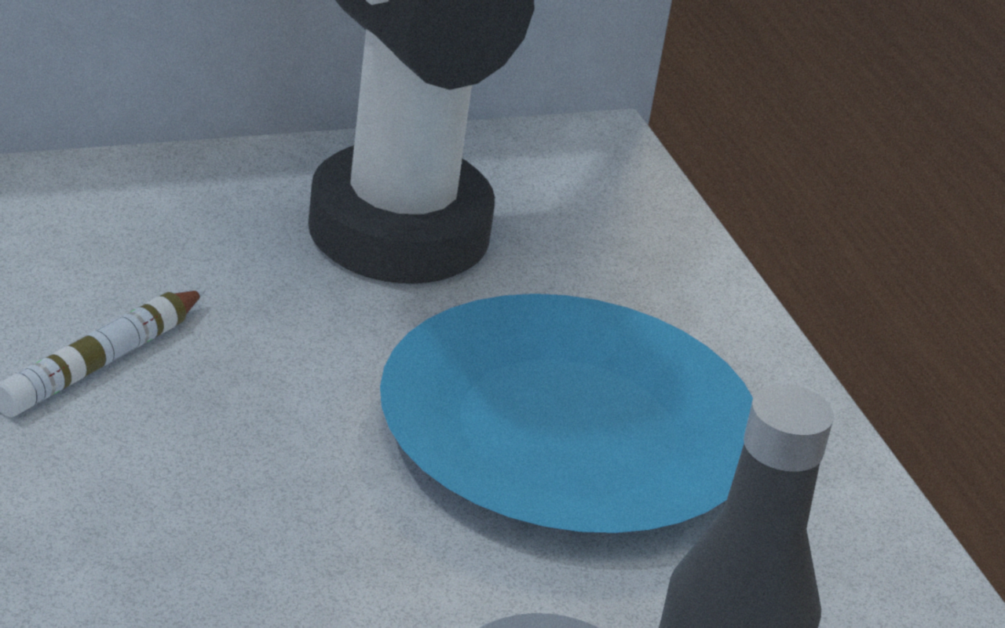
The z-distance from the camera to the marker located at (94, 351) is 113.9 centimeters.
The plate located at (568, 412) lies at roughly 116.7 centimeters from the camera.
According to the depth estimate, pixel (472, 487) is 109.0 centimeters from the camera.
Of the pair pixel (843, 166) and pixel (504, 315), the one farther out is pixel (843, 166).
